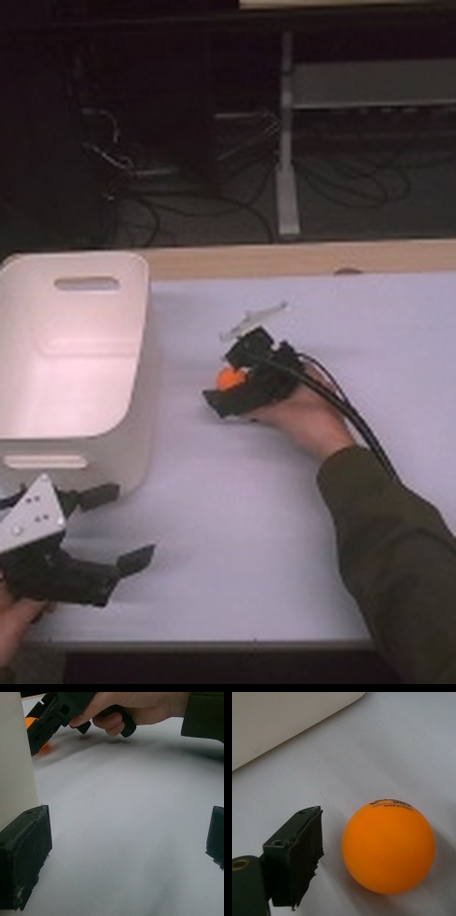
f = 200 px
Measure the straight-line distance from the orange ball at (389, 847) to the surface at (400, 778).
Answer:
roughly 2.6in
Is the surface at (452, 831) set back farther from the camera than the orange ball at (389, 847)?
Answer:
yes
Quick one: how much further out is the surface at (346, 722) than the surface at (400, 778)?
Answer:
roughly 1.2in
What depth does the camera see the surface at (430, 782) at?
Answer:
roughly 4.9in
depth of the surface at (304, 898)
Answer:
roughly 4.0in
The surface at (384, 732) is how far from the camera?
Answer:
roughly 5.8in
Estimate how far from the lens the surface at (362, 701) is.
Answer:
roughly 6.6in
